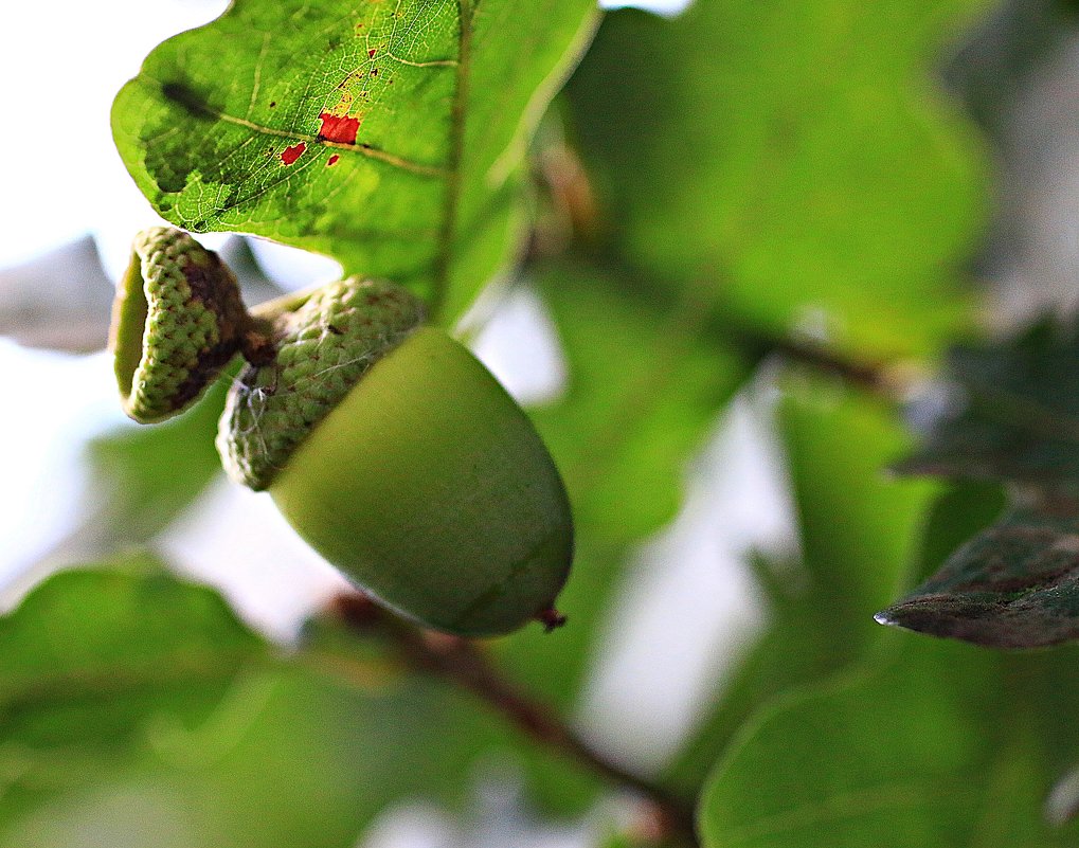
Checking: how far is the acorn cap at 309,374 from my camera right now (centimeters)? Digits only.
10.7

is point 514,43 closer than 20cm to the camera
Yes

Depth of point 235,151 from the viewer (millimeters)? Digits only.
103

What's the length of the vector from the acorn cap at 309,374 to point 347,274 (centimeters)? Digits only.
1.1

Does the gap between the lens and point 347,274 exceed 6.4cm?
Yes

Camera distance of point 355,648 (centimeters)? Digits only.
15.4

